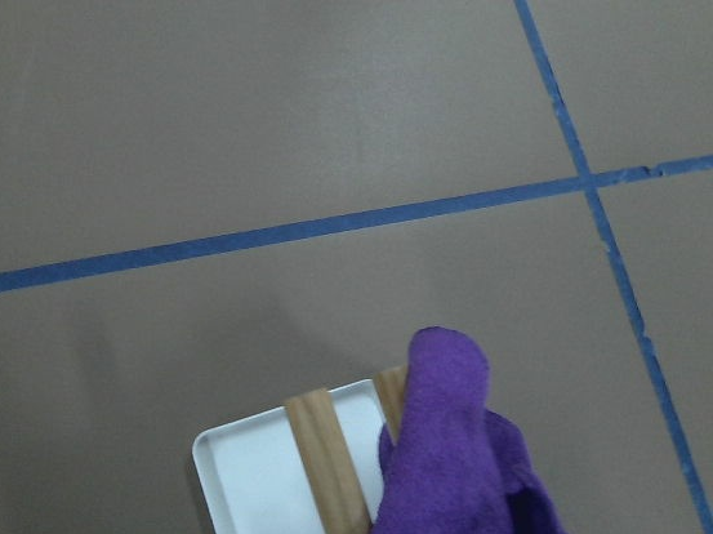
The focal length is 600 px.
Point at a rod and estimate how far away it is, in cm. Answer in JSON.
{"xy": [326, 477], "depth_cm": 21.9}
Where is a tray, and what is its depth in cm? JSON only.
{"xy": [254, 504], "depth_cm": 30.4}
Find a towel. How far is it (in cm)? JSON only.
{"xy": [455, 516], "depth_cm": 19.6}
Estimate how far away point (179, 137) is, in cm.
34.1
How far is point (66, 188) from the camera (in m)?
0.322
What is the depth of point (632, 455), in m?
0.352
